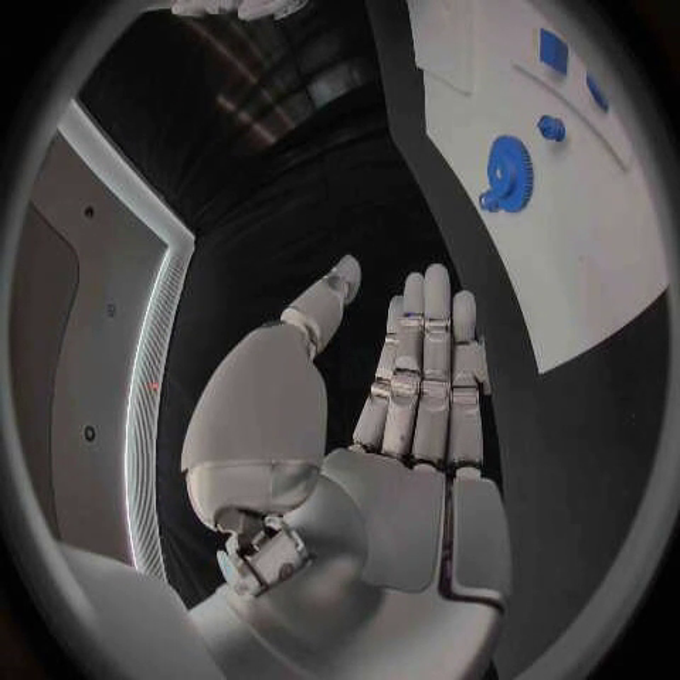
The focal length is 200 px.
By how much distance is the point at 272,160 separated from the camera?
1.10 meters

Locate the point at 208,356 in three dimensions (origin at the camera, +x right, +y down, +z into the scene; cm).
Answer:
(-71.4, 6.4, 88.2)

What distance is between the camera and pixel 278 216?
994mm

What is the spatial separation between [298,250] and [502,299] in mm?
846

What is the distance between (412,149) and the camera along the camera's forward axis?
352mm

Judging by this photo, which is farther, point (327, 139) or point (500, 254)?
point (327, 139)

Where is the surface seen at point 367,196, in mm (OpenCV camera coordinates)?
(117, -560, 831)

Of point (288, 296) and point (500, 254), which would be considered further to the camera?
point (288, 296)

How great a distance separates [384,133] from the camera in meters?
0.92

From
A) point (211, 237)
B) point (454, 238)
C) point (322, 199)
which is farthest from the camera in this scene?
point (211, 237)

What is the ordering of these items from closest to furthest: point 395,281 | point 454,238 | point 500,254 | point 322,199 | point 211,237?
point 500,254 → point 454,238 → point 395,281 → point 322,199 → point 211,237

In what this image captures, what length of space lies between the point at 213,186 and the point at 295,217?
877mm

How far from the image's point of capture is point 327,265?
2.553 ft

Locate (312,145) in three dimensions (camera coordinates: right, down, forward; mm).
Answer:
(-206, -1043, 1024)

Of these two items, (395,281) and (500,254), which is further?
(395,281)

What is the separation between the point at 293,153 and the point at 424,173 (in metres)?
1.15

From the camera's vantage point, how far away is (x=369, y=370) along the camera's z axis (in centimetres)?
61.4

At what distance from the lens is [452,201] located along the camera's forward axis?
26.0cm

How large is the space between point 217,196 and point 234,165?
0.29 metres

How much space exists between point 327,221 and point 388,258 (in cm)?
35.4

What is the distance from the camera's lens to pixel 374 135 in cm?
93.2

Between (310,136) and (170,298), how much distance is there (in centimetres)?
136.1

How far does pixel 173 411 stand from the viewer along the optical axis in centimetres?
87.8
